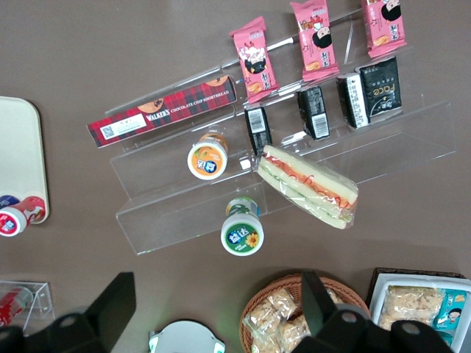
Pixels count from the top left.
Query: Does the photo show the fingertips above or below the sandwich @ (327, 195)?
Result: below
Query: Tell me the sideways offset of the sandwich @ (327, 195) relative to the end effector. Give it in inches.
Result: 4.5 right
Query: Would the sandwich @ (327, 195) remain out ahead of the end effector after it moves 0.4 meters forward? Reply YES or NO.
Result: NO
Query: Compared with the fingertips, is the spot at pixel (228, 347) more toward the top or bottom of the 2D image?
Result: bottom
